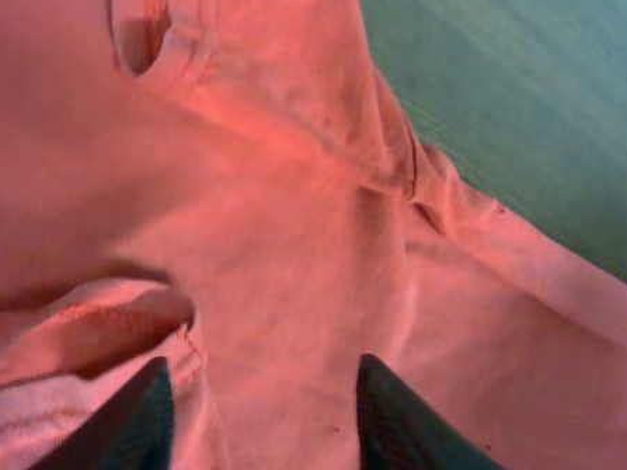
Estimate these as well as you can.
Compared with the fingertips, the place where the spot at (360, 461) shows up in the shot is lower.
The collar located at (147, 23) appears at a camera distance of 147 millimetres.
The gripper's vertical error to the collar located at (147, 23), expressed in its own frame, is 64 millimetres up.
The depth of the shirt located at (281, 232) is 163 millimetres.
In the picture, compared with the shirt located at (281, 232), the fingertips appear lower.
